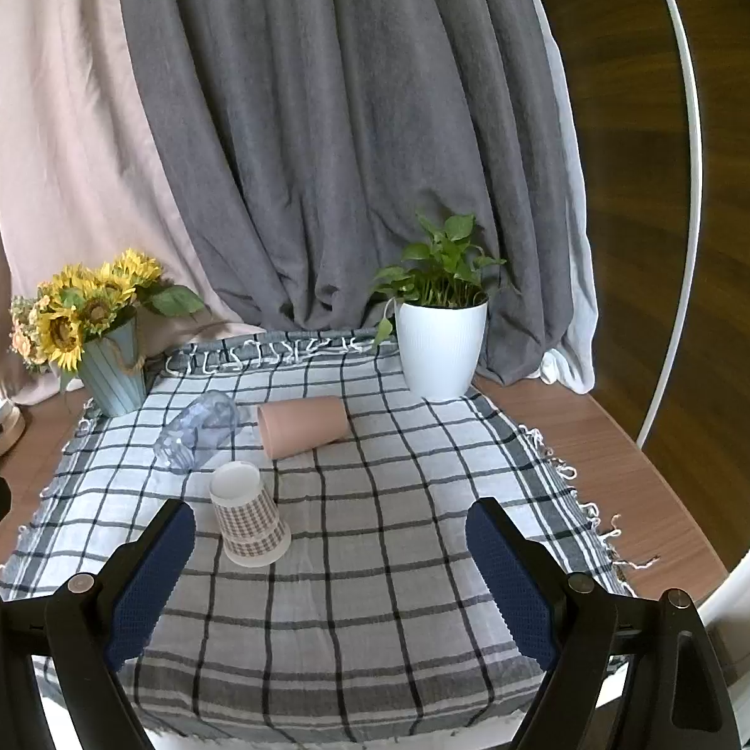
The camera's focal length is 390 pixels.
A puck slides from the checkered paper cup horizontally toward the right border of the image. Will it go over the image's central vertical line? Answer in JSON.

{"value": "yes"}

If the camera panned left, would the checkered paper cup's distance from the centre of the view grow? Answer in JSON.

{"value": "no"}

